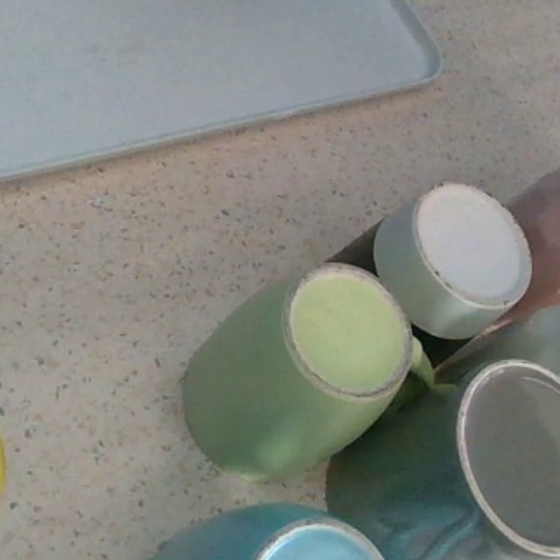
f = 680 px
how much further does the gripper need to advance to be level with the grey tray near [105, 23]
Answer:
~14.0 inches
how far forward must the claw go to be level with the green mug near [317, 353]
Answer:
~5.3 inches
How should the jaws travel relative to themselves to get to the dark grey mug near [484, 475]?
Answer:
2.2 inches right, 5.2 inches down and 4.3 inches forward
Which way is the grey tray, left or right of the gripper jaws?
Answer:
left
